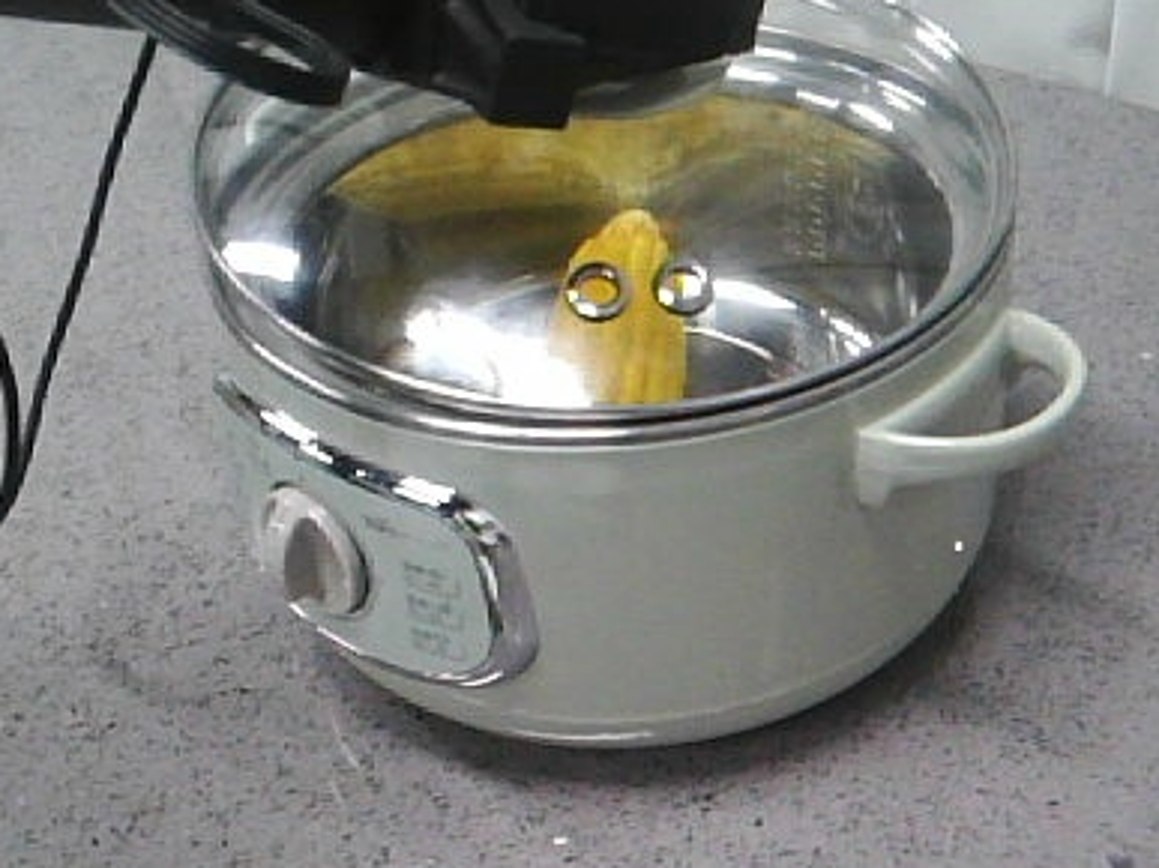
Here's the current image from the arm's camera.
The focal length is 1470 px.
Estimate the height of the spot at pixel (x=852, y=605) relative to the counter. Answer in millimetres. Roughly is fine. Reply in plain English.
Its height is 61 millimetres.

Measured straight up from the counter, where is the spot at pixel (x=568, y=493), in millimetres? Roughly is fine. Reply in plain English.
Its height is 120 millimetres.

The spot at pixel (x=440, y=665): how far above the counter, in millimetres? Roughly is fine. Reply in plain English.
It's 60 millimetres up.

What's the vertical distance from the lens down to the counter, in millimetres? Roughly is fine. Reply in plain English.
It's 354 millimetres up.

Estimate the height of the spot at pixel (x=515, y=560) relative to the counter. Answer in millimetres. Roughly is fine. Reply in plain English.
Its height is 100 millimetres.

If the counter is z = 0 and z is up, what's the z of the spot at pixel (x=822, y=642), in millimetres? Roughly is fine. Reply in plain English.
It's 51 millimetres up.

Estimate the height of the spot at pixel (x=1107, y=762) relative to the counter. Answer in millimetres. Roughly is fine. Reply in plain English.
It's 0 millimetres up.

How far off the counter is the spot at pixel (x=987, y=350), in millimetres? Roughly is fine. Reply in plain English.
It's 120 millimetres up.

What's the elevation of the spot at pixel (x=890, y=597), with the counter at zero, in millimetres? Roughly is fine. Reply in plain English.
It's 55 millimetres up.

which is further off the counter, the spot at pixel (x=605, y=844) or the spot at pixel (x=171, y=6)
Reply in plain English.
The spot at pixel (x=171, y=6) is higher.

